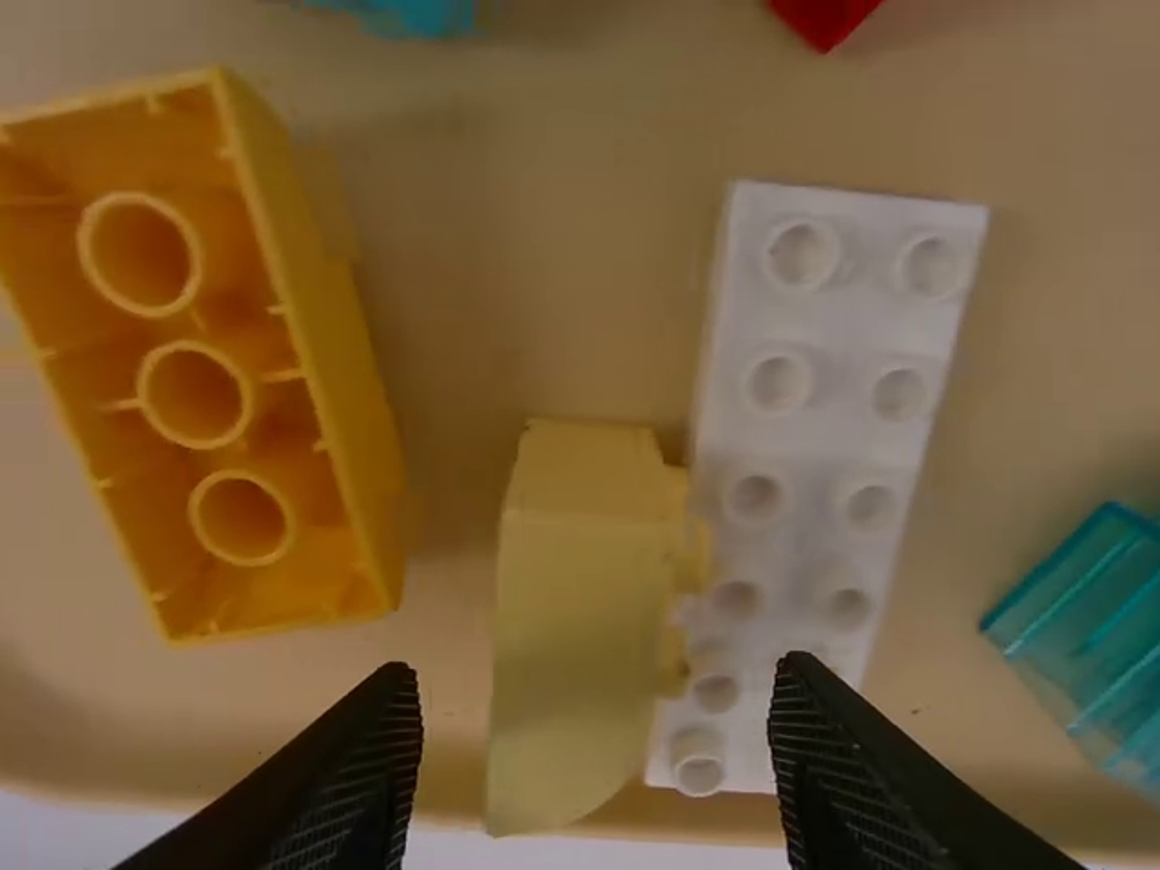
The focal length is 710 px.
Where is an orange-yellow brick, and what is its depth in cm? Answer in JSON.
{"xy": [345, 390], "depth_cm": 9.0}
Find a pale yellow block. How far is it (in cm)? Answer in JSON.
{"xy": [577, 617], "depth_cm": 8.5}
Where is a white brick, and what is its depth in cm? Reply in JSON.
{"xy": [825, 365], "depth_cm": 10.0}
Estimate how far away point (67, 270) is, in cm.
8.1
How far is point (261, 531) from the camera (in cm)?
9.5
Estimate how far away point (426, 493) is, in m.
0.112
